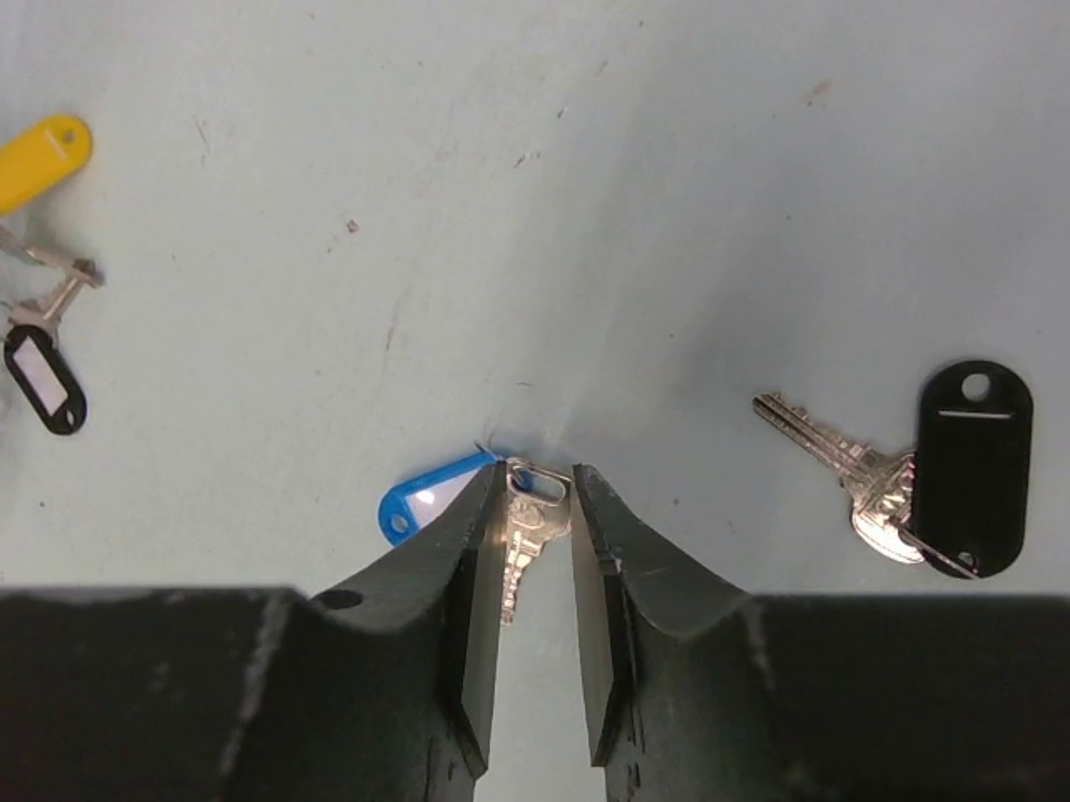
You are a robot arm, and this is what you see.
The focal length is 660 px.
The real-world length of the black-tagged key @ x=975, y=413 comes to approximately 0.047 metres.
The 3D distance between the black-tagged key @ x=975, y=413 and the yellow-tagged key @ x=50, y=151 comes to 0.299 metres.
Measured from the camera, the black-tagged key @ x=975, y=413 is 0.143 metres away.
